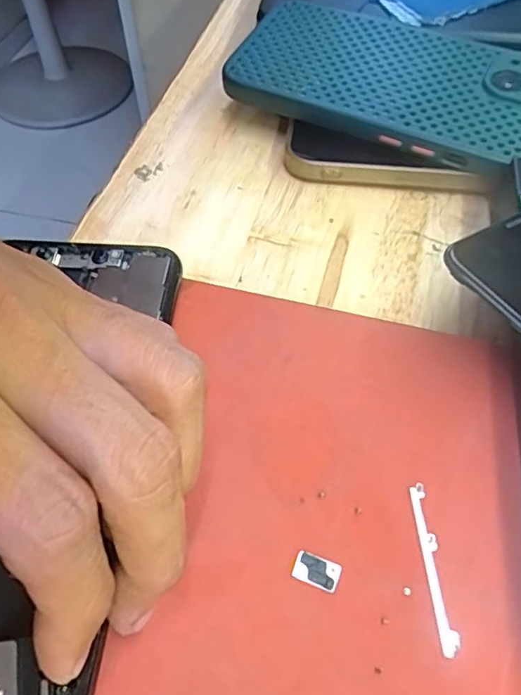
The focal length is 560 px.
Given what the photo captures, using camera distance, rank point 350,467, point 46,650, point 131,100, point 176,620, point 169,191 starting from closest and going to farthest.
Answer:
point 46,650 → point 176,620 → point 350,467 → point 169,191 → point 131,100

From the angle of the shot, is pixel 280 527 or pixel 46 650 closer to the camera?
pixel 46 650

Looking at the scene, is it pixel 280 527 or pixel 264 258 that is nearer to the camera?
pixel 280 527

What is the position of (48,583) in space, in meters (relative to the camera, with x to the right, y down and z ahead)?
(-0.041, 0.045, 0.109)

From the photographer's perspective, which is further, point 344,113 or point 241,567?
point 344,113

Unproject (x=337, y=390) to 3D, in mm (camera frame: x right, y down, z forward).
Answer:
(25, 14, 183)

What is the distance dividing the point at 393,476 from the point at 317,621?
45 mm

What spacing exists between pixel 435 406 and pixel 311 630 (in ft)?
0.248

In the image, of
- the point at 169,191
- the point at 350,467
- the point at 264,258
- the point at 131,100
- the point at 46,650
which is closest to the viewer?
the point at 46,650

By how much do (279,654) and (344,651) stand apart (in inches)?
0.63

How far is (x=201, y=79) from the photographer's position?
0.298 meters

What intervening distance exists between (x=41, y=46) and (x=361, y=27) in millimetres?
1426

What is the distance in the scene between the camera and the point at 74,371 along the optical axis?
0.377 ft

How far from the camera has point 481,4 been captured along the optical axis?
0.949 feet

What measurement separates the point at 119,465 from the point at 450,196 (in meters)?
0.191

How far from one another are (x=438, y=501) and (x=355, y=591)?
3.5 centimetres

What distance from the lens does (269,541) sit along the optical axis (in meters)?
0.156

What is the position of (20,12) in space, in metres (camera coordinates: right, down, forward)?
(-0.598, -0.837, 1.381)

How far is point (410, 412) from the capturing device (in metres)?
0.178

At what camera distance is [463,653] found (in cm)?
14.1

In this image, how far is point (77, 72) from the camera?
1.485m

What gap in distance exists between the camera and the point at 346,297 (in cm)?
21.6

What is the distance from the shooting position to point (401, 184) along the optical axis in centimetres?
24.3
